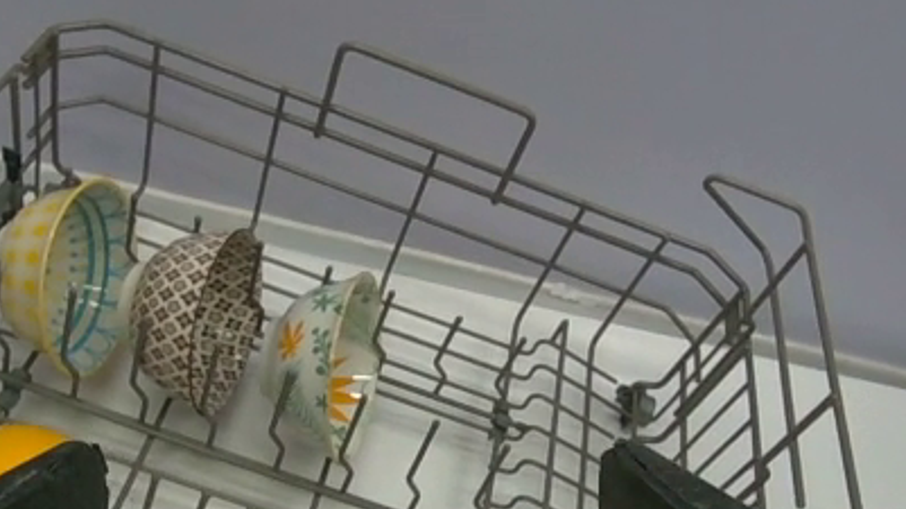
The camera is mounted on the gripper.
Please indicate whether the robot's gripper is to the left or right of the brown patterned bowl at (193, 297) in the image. right
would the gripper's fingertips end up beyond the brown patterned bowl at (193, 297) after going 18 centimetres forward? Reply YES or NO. NO
